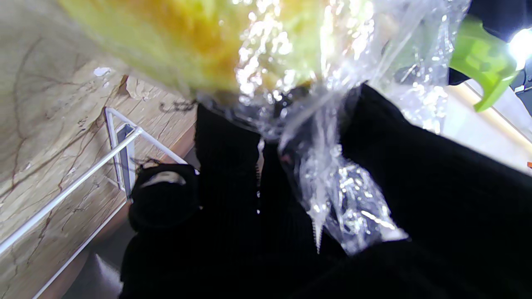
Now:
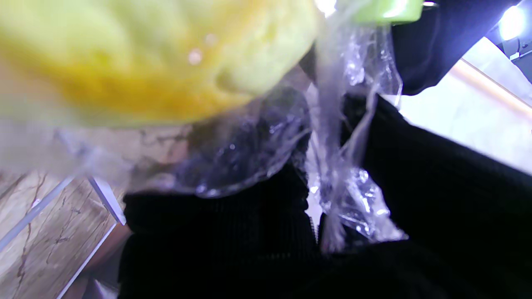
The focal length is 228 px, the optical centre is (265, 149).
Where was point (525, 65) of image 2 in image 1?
[528, 99]
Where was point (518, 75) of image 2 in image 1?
[520, 108]
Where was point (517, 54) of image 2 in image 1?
[522, 87]
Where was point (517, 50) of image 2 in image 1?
[522, 83]
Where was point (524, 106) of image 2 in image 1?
[522, 138]
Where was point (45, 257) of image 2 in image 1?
[62, 224]
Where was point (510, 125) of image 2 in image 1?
[507, 155]
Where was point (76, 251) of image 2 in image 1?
[86, 223]
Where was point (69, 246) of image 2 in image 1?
[82, 217]
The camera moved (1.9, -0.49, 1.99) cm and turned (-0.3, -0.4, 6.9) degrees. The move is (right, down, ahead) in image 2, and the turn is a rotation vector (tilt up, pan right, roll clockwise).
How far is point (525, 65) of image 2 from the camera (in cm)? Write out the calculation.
Match in image 1: (528, 99)
Lens distortion: too large to triangulate
Depth ≈ 212.8 cm
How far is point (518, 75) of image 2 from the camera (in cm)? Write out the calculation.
Match in image 1: (520, 108)
Lens distortion: too large to triangulate
Depth ≈ 89.3 cm
